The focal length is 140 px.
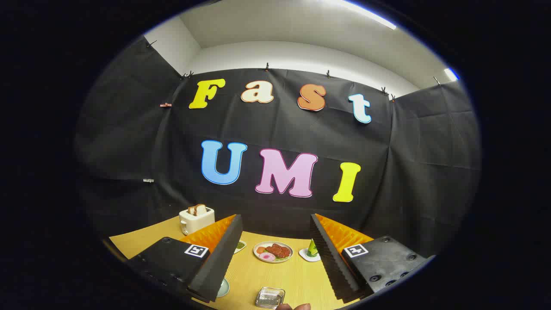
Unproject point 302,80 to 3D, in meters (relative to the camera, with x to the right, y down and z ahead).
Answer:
(0.167, -0.658, 0.851)

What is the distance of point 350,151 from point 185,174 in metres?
1.166

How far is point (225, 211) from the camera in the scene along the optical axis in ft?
2.813

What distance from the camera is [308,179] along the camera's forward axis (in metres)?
0.833

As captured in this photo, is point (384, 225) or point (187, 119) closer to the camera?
point (384, 225)

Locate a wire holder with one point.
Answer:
(269, 297)

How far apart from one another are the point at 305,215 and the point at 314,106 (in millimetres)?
811

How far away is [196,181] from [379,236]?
1.427 metres

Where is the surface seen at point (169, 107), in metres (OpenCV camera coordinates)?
(-0.977, -0.540, 0.883)

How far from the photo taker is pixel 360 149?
82.0 cm

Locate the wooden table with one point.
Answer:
(258, 276)

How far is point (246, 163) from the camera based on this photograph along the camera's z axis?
0.856 metres

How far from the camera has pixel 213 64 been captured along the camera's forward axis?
91.4 centimetres

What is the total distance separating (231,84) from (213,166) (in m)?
0.716

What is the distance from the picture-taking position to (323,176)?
2.722 ft

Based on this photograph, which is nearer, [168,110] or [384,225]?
[384,225]

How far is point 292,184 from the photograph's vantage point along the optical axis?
0.840 m

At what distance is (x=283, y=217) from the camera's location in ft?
2.744
